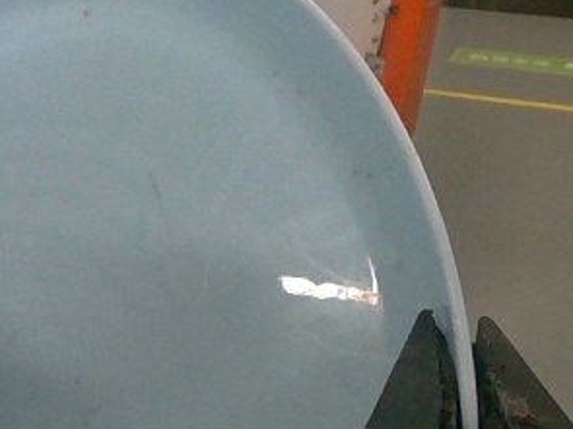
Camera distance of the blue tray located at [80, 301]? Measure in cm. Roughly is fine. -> 14
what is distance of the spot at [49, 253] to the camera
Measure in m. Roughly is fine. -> 0.14
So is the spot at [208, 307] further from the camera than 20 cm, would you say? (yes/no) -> no
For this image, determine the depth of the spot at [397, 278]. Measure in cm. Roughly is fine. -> 10
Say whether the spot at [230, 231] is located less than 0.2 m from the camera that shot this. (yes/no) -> yes
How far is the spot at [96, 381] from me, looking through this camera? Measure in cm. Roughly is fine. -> 13
